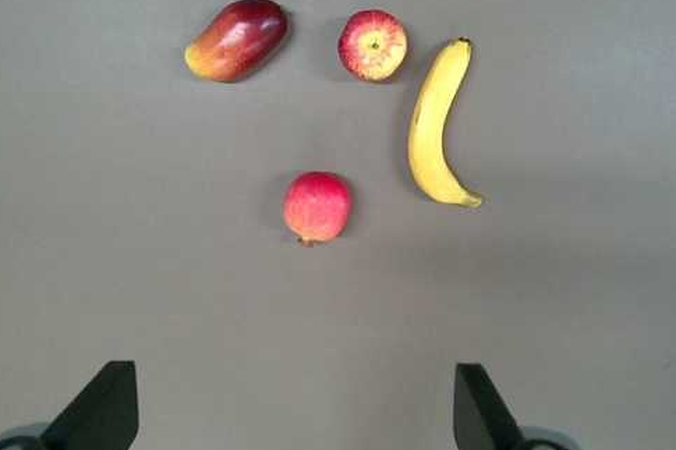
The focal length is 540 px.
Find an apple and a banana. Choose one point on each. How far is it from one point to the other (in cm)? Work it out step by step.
Apple: at (372, 45), depth ≈ 56.0 cm
Banana: at (431, 173), depth ≈ 60.6 cm
Gap in the image plane ≈ 14.9 cm
Depth gap = 60.6 - 56.0 = 4.6 cm
Straight-line distance = √(gap in the image plane² + depth gap²) = √(14.9² + 4.6²) = 15.6 cm
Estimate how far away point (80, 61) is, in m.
0.646
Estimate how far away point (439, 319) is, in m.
0.674
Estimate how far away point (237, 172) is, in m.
0.658
